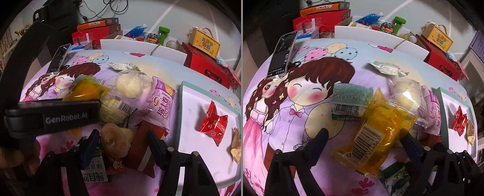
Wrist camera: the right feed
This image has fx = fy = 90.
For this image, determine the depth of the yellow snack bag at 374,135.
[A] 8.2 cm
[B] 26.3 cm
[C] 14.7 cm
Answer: A
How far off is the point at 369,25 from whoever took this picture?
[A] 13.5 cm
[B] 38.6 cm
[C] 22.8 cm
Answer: B
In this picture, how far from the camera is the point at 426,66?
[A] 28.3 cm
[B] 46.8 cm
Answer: A
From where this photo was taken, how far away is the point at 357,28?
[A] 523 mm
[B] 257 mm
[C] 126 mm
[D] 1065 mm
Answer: B
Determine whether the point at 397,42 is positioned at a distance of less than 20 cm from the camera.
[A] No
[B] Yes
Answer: A
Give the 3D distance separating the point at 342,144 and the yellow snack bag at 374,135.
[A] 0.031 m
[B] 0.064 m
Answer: B
